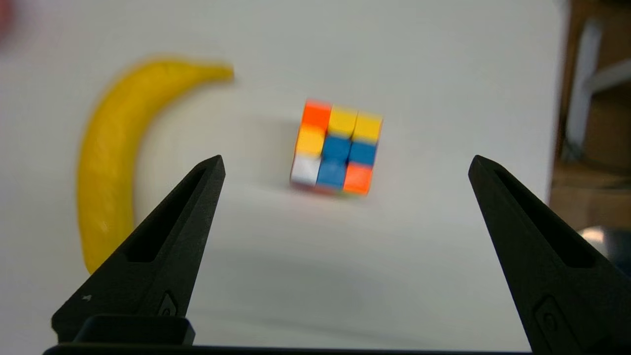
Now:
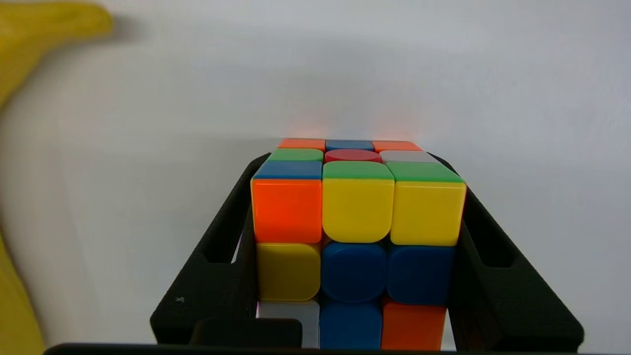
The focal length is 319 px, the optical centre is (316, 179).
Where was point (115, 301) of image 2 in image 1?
hidden
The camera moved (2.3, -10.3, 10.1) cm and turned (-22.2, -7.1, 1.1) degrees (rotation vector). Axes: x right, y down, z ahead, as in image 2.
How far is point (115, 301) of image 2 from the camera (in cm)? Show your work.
Match in image 1: hidden, so can't triangulate
Depth by eye ≈ 14.9 cm
